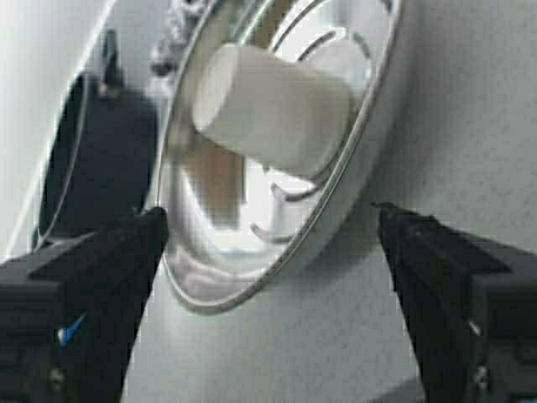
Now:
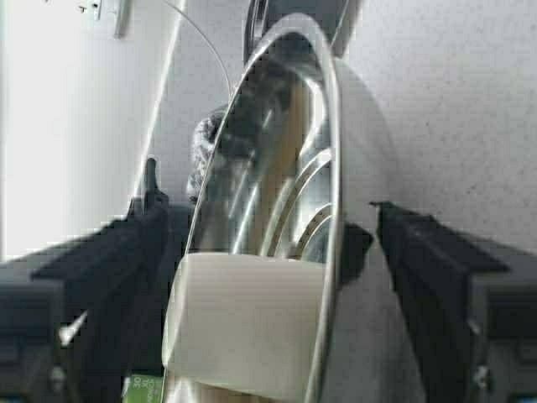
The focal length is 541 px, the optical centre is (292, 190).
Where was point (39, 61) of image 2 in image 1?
out of view
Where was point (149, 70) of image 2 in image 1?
out of view
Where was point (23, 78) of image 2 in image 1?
out of view
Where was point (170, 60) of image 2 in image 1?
out of view
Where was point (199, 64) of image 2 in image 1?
out of view
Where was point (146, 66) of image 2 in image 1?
out of view
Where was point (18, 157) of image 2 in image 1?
out of view
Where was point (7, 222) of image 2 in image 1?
out of view
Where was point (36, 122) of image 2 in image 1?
out of view
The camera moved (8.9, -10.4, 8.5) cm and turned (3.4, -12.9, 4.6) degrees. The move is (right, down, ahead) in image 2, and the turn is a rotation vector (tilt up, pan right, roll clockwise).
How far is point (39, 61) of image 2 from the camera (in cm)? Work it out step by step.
Same point in image 1: out of view, so can't triangulate
Depth ~ 61.3 cm
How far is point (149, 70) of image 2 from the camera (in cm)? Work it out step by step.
Same point in image 1: out of view, so can't triangulate
Depth ~ 62.0 cm
